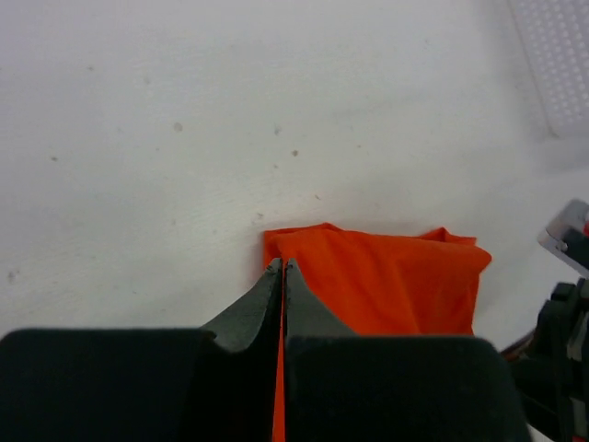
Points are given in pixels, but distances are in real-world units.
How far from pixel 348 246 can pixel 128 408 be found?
11.45 inches

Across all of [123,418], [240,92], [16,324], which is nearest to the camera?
[123,418]

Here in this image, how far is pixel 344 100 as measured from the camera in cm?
36.5

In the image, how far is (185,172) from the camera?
0.998 feet

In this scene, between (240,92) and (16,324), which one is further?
(240,92)

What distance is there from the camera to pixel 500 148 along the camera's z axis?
0.432 meters

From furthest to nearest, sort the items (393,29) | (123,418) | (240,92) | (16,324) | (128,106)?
(393,29)
(240,92)
(128,106)
(16,324)
(123,418)

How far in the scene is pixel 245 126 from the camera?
32.6 centimetres

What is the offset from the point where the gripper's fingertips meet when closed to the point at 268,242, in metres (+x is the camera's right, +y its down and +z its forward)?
(-0.020, -0.008, 0.161)

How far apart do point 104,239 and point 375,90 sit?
296mm

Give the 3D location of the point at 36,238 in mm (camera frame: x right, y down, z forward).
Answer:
(-196, 10, 263)

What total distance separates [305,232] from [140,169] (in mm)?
145

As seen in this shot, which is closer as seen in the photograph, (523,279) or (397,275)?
(397,275)

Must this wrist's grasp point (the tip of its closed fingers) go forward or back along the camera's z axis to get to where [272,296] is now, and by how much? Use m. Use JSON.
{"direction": "back", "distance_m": 0.043}

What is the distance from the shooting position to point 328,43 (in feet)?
1.196

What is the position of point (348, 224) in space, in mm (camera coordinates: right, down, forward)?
(47, 0, 351)

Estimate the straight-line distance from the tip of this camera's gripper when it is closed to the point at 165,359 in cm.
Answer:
11.6

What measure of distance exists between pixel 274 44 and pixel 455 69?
0.728 ft

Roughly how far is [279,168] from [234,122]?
0.058 metres

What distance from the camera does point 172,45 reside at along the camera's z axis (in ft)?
1.018

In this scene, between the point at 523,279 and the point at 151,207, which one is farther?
the point at 523,279

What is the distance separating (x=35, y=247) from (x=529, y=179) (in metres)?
0.521

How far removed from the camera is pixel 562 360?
225 mm

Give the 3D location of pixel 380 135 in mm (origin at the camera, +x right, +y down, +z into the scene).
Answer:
(84, -92, 375)

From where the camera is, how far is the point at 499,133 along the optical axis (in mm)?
434

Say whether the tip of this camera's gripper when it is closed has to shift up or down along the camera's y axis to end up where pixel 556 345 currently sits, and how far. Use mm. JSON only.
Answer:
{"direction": "down", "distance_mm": 53}

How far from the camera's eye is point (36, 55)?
10.79 inches
